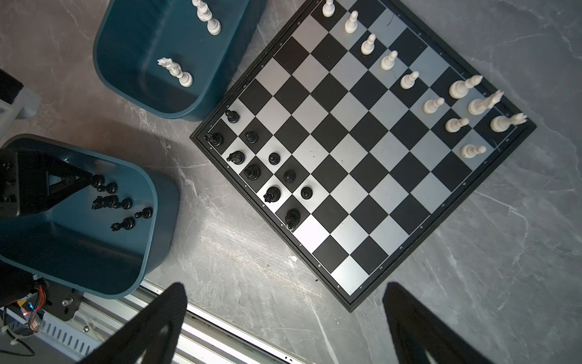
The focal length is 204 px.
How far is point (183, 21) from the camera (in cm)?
31.3
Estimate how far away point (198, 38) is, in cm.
31.1
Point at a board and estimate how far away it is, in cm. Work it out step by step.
Position in the image: (346, 164)
Endpoints: (266, 220), (444, 41)
Size in pixels = √((444 - 266)² + (220 - 41)²) = 252 px
Physical size ≈ 31.6 cm
Depth = focal length × physical size / size in pixels = 204 × 31.6 / 252 = 25.6 cm
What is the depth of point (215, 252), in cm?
31.1
